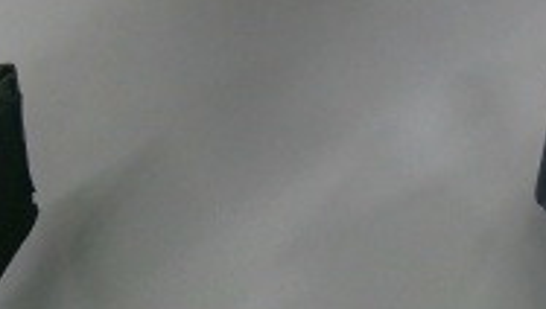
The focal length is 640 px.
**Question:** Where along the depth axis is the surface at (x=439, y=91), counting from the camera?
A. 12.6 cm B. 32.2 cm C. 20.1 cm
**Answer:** A.

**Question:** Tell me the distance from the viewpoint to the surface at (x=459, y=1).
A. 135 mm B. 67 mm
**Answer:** A.

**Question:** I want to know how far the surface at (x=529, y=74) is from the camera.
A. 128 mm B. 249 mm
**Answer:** A.

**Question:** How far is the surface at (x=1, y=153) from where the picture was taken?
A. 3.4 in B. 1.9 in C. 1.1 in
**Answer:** A.

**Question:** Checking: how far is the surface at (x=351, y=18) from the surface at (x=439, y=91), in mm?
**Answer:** 24 mm.

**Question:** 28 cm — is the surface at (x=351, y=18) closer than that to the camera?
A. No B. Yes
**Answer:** B.

